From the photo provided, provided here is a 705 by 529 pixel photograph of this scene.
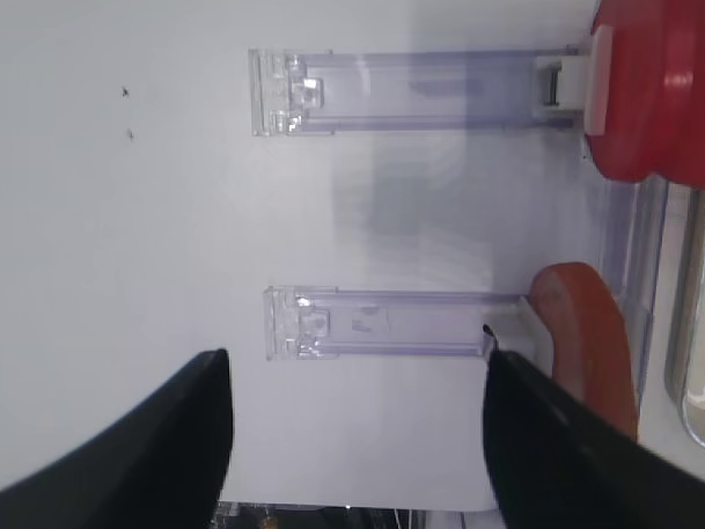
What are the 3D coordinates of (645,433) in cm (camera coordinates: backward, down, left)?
(-30.2, 8.8, -15.3)

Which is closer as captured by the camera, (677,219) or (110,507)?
(110,507)

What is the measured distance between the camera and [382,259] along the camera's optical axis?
0.28 metres

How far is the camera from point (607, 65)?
203 millimetres

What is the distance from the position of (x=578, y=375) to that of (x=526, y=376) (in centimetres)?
10.9

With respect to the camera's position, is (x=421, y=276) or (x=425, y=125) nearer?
(x=425, y=125)

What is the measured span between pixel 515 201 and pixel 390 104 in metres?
0.08

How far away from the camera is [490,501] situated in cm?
31.9

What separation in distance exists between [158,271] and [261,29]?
0.13m

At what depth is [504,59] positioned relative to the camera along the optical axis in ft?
0.83

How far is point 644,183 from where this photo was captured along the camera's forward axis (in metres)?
0.26

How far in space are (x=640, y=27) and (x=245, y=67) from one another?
16.3 cm

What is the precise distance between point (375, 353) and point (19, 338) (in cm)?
19.1

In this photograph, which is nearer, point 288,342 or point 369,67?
point 369,67

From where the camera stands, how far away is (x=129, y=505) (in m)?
0.07

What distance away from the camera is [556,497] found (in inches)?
3.29

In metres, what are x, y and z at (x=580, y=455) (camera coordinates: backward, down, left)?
(-0.078, 0.026, -0.031)

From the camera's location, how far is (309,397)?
307mm

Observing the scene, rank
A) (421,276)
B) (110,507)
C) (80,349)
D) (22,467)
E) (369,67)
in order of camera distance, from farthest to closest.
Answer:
(22,467) > (80,349) > (421,276) > (369,67) > (110,507)

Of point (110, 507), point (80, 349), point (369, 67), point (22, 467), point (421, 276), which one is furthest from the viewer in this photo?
point (22, 467)

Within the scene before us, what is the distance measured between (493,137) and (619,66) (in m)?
0.07

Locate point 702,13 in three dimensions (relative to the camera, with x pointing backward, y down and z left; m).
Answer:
(-0.169, -0.076, -0.105)

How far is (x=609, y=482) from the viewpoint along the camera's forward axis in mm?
72
